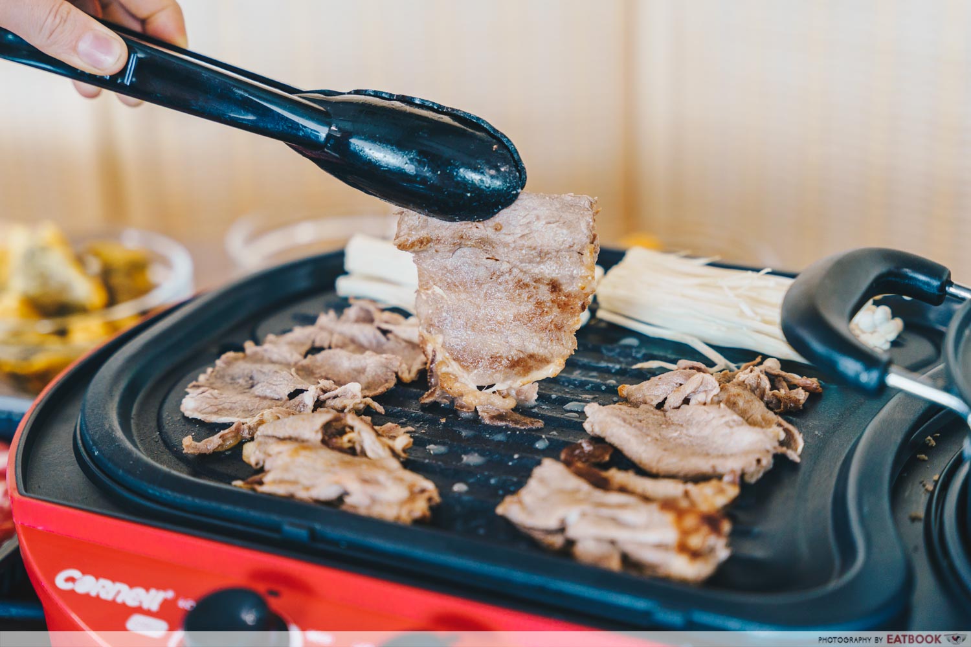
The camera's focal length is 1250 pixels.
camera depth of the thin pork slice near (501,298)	19.4 inches
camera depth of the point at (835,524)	16.3 inches
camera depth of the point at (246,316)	23.3 inches
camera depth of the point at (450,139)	17.9 inches
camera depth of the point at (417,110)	18.3 inches
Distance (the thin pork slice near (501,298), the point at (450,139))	2.8 inches
